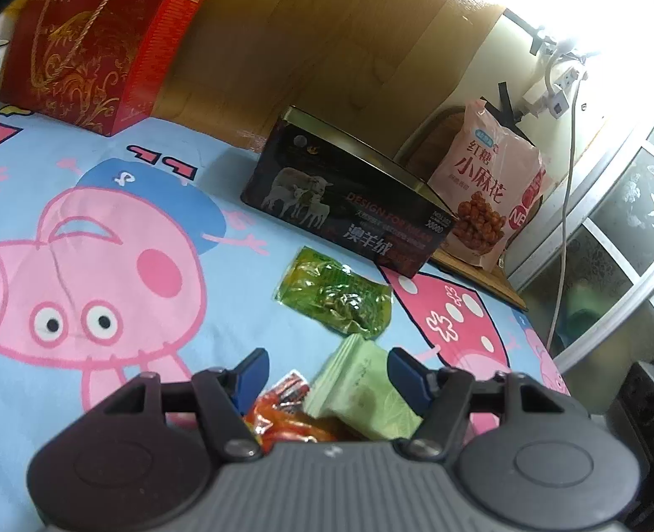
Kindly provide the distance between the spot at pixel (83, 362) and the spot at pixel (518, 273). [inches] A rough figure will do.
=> 32 in
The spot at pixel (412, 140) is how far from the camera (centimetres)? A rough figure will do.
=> 46 cm
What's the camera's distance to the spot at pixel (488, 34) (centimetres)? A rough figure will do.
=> 32 cm
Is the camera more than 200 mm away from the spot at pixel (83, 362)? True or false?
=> false
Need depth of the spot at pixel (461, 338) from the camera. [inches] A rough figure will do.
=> 12 in
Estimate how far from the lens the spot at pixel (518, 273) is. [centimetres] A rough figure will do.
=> 66 cm
